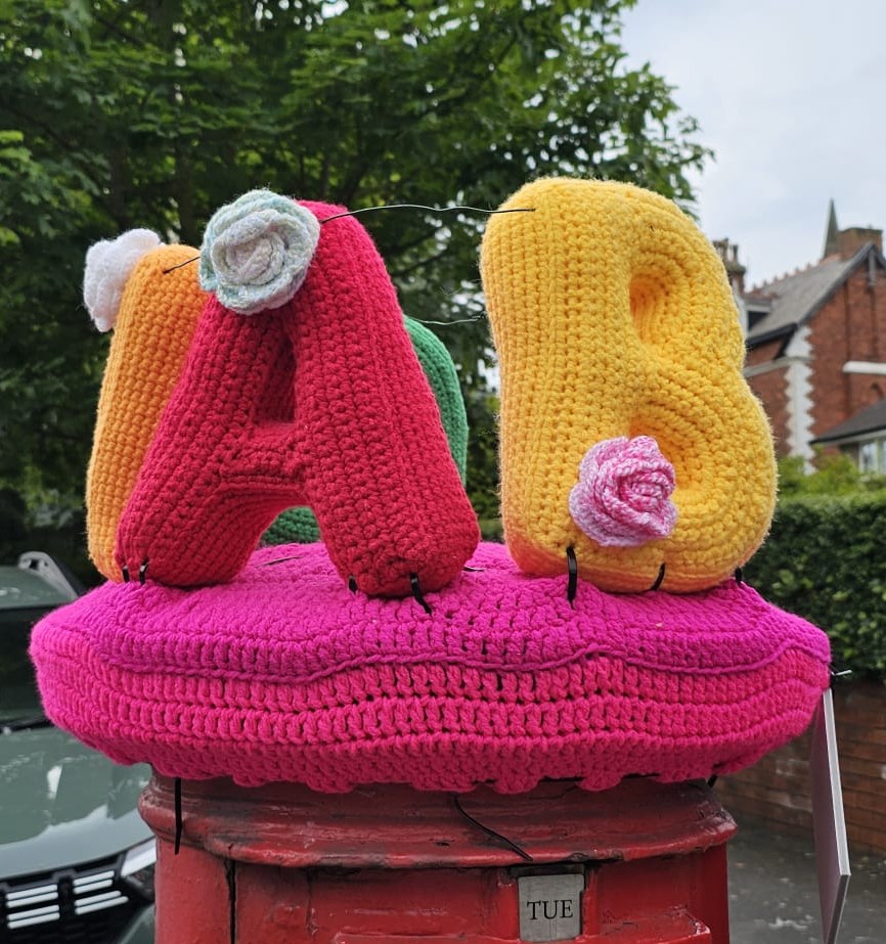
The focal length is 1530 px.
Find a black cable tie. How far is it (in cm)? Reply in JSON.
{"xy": [178, 815], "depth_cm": 118.8}
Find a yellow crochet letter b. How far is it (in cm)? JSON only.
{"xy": [622, 391], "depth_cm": 112.6}
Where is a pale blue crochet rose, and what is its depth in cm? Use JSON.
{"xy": [258, 251], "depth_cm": 110.3}
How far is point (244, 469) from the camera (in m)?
1.133
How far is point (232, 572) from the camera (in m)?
1.200
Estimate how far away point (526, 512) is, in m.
1.120
